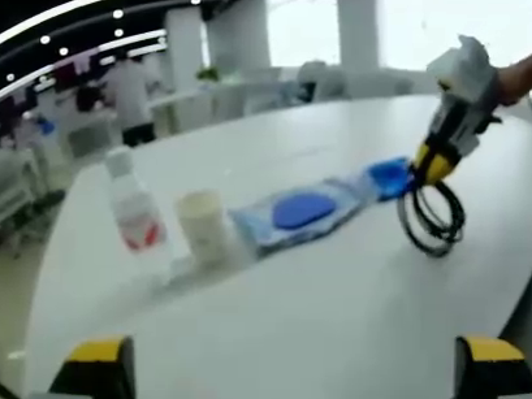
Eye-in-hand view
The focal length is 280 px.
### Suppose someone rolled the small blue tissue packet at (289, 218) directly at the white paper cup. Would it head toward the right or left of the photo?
Left

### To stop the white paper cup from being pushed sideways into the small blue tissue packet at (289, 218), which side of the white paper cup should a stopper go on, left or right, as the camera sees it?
Right

